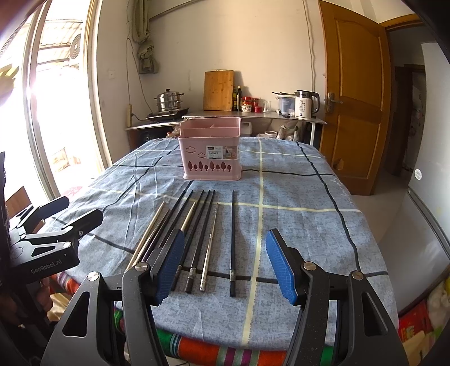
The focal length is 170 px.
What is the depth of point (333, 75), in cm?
99.1
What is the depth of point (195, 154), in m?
0.406
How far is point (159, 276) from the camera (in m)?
0.071
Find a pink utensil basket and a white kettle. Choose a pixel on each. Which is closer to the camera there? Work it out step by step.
Pink utensil basket: at (208, 141), depth ≈ 38.2 cm
White kettle: at (303, 97), depth ≈ 110.6 cm
Compare the depths: 38.2 < 110.6
Answer: pink utensil basket
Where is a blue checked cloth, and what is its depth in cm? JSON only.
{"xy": [288, 188], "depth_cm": 36.6}
